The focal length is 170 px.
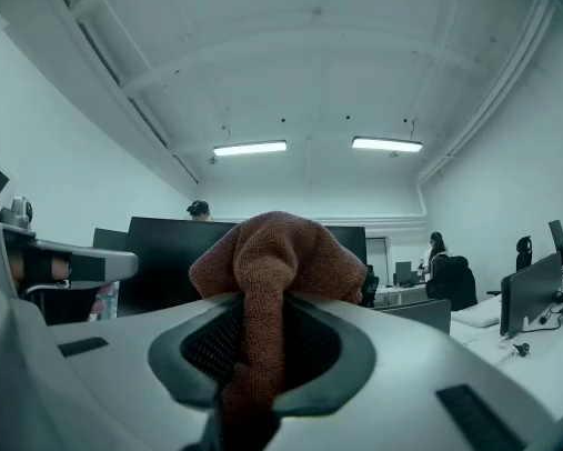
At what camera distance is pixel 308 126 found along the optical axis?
8.470 ft

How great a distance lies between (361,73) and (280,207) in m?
2.759

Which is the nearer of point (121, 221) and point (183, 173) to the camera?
point (121, 221)

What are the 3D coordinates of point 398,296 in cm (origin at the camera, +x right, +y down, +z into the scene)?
(218.8, 135.4, 278.1)

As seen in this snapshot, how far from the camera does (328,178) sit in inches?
139.64

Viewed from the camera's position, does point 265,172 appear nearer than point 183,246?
No

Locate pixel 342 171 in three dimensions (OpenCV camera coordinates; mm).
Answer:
(1371, -1169, 3518)

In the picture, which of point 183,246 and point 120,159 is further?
point 120,159

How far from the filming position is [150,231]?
1.194 feet

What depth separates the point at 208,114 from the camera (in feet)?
7.620

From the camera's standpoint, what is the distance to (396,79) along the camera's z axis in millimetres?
1600

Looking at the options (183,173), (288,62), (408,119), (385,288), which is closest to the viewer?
(288,62)

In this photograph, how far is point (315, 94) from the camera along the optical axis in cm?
202.1

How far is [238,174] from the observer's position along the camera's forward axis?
384.4cm

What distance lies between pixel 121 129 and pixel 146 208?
1382 millimetres

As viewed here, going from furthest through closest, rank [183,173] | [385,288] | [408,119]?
[183,173] > [385,288] > [408,119]

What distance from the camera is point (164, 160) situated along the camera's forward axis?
111.67 inches

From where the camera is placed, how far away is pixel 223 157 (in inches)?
131.07

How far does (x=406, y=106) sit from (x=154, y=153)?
4.560 meters

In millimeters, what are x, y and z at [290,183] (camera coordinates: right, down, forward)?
(205, -922, 3650)

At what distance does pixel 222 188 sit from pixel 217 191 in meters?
0.164

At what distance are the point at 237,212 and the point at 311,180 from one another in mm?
1811

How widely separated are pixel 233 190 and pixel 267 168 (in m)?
0.961
